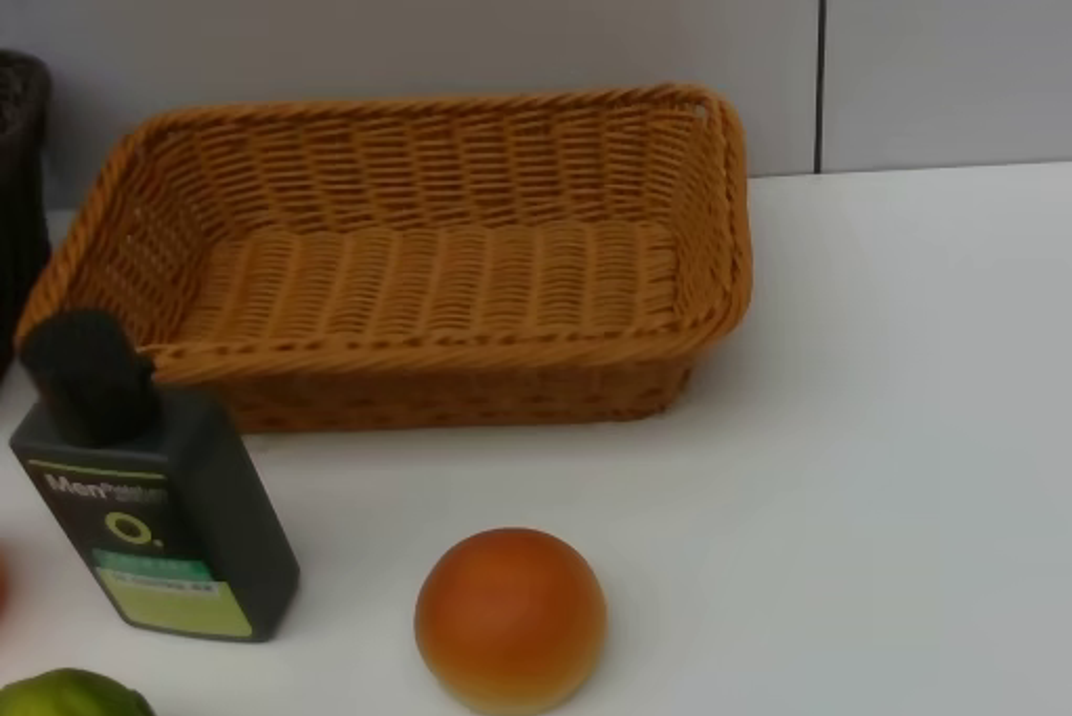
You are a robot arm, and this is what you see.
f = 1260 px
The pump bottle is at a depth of 40.8 cm.
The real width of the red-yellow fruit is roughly 6.5 cm.
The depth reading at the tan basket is 63.3 cm.
